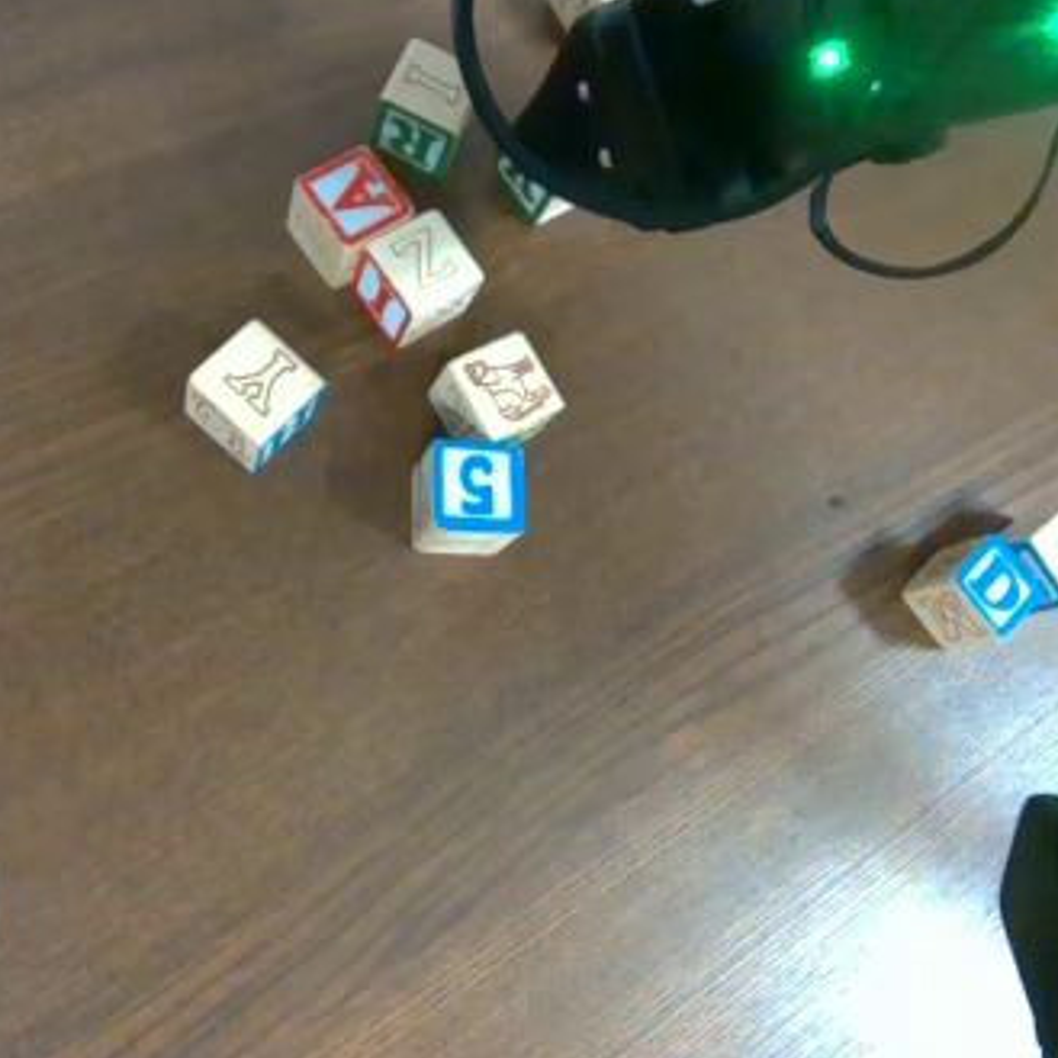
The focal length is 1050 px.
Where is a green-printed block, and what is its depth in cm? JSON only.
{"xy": [410, 136], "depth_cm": 37.2}
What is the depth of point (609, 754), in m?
0.351
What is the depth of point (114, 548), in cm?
32.3
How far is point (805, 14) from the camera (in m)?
0.266
